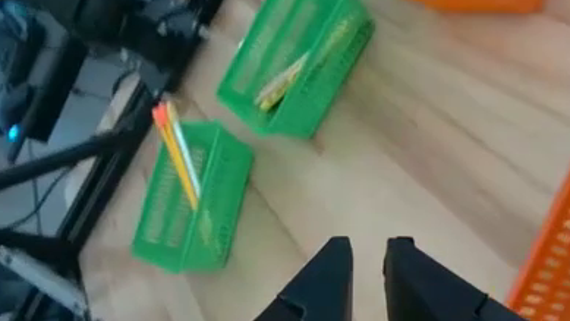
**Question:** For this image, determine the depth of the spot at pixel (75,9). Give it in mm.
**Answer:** 598 millimetres.

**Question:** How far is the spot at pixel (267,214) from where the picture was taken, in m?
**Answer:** The spot at pixel (267,214) sits about 0.469 metres away.

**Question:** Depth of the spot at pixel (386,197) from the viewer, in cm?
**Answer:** Somewhere near 36.9 centimetres.

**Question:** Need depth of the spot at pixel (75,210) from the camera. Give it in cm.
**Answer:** 79.4 centimetres from the camera.

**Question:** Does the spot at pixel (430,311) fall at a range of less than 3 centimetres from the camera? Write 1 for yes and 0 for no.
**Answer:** 0

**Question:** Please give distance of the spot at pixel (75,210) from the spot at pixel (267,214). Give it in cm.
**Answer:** My estimate is 45.6 centimetres.

